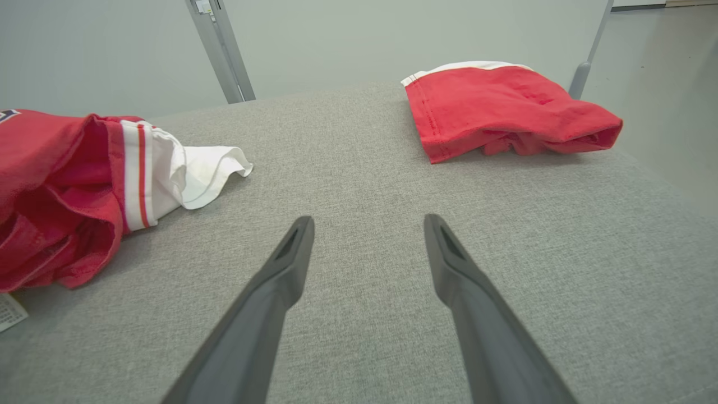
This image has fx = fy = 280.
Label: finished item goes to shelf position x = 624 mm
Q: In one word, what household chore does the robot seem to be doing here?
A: Folding
Q: Would you say the jersey at <56, 180> sits under 0.33 meters away from the camera? Reply YES or NO.
A: YES.
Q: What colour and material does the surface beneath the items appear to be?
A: Grey fabric
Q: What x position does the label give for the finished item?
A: 624 mm
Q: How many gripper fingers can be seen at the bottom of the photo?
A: Two fingers
